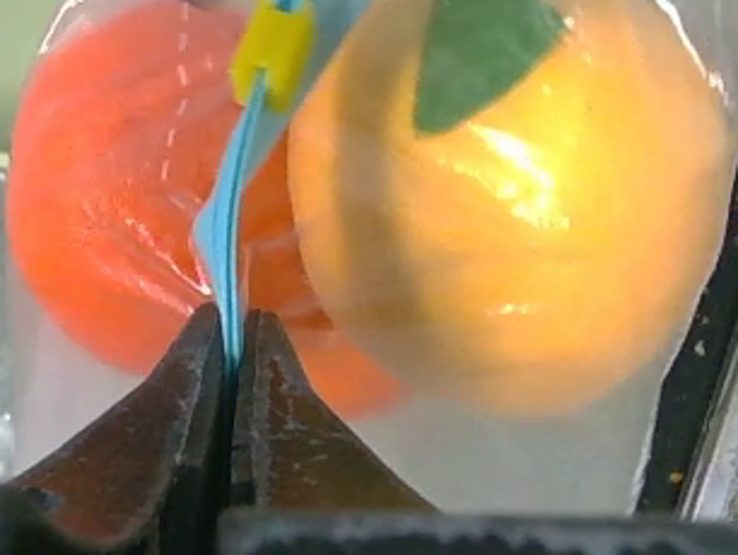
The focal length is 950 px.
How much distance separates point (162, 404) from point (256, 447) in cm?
1.7

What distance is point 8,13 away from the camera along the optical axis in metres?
0.45

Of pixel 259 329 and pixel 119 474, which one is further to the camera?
pixel 259 329

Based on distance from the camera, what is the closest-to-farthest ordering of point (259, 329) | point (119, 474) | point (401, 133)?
point (119, 474)
point (259, 329)
point (401, 133)

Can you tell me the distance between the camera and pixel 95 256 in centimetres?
15.8

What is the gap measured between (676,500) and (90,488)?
0.35m

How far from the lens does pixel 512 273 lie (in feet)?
0.49

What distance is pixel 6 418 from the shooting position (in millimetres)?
432

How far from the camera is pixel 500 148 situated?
0.15m

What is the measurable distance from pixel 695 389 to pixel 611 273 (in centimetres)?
26.1

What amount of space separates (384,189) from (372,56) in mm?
21

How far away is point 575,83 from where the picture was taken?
151 millimetres

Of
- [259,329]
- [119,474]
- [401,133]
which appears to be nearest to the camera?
[119,474]

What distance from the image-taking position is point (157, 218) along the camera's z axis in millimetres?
154

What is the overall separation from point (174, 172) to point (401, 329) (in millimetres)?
45

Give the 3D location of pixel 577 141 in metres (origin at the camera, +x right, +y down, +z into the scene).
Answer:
(0.032, -0.021, 0.149)

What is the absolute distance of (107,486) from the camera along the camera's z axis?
0.07m

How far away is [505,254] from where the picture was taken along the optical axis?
5.83 inches

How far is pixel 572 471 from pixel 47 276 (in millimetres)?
273

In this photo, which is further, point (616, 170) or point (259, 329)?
point (616, 170)

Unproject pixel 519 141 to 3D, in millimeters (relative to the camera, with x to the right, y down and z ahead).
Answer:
(23, -21, 148)

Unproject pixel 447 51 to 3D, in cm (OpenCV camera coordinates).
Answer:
(1.2, -3.6, 15.0)
